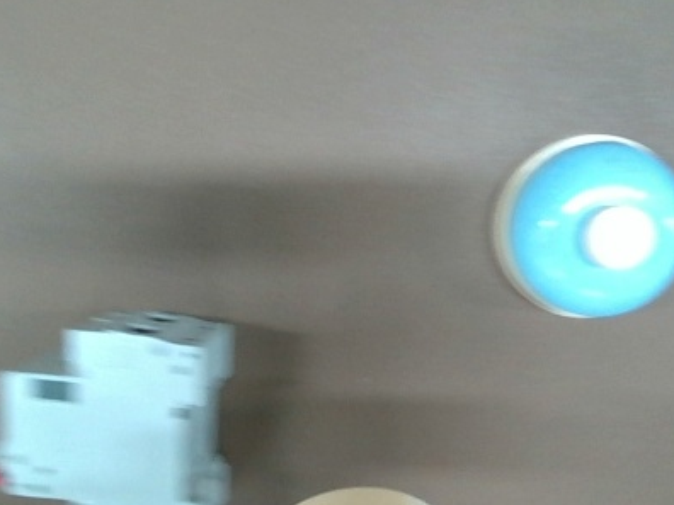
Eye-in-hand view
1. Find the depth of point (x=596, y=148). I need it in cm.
20.5
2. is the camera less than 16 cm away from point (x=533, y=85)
No
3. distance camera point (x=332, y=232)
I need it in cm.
24.5
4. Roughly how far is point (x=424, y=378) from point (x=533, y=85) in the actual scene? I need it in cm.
11.4
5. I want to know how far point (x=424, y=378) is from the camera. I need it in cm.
24.7
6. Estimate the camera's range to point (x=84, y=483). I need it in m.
0.229
